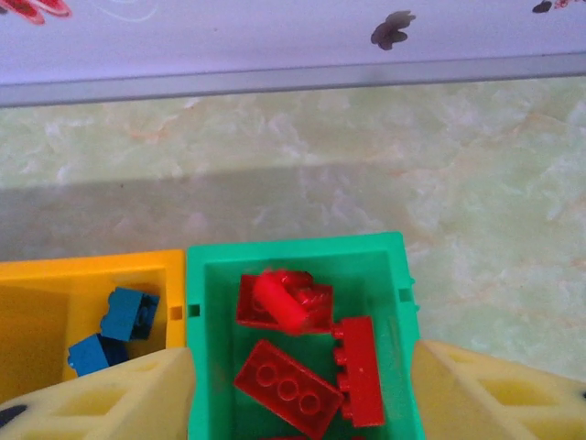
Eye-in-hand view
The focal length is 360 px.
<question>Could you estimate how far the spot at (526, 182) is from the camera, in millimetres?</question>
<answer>289 millimetres.</answer>
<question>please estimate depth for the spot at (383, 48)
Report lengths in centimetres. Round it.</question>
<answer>32 centimetres.</answer>
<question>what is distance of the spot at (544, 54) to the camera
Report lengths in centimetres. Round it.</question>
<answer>34 centimetres.</answer>
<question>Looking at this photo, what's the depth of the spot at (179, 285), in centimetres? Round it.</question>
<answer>19 centimetres.</answer>
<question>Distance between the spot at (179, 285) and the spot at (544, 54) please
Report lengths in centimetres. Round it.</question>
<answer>39 centimetres.</answer>
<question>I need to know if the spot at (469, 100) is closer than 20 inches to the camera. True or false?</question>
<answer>True.</answer>
